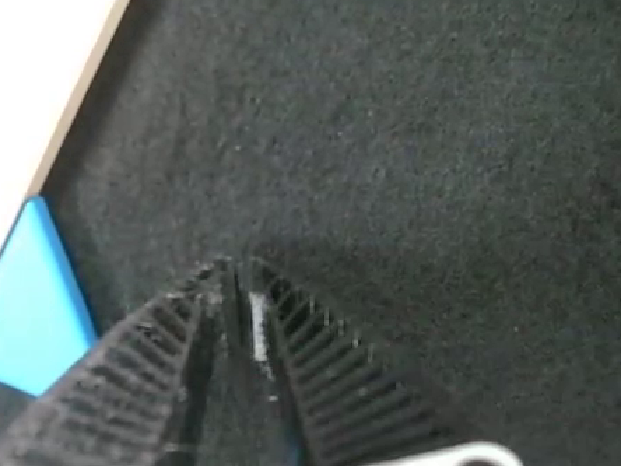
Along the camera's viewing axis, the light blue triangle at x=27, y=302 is 12.1 centimetres out.
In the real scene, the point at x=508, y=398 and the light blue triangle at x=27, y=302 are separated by 10.2 centimetres, point to point.
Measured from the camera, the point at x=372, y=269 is 13.6 centimetres away.
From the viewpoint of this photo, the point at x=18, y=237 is 12.0 centimetres away.
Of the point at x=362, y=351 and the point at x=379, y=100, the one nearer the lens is the point at x=362, y=351.
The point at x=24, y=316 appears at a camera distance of 12.2 centimetres.
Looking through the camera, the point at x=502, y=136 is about 13.4 centimetres away.
